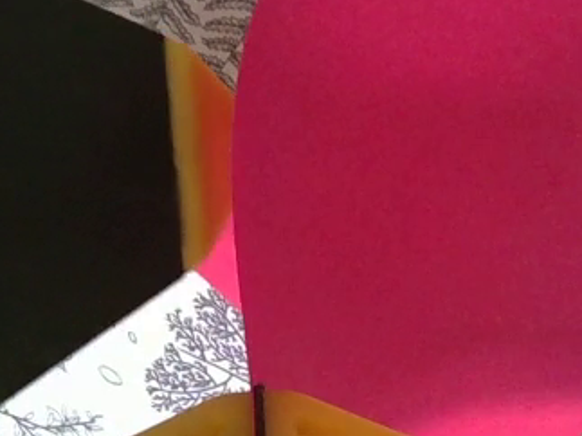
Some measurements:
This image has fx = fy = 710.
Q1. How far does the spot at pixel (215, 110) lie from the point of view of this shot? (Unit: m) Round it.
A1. 0.12 m.

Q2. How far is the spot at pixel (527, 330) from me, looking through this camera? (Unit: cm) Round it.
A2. 14 cm.

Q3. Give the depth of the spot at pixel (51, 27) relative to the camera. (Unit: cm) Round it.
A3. 9 cm.

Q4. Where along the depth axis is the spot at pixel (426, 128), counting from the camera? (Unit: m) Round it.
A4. 0.14 m.

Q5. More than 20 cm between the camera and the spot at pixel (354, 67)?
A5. No.

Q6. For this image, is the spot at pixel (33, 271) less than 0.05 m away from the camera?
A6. No.

